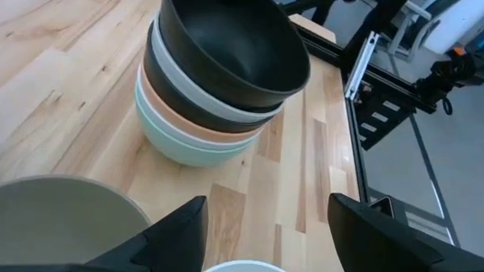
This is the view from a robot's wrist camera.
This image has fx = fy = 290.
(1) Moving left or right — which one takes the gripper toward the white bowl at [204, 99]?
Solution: Left.
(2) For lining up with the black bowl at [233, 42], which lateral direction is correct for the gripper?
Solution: Left.
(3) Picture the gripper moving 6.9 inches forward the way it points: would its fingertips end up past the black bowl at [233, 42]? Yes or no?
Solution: No.
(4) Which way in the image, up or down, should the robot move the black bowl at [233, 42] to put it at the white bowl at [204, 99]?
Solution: Down.
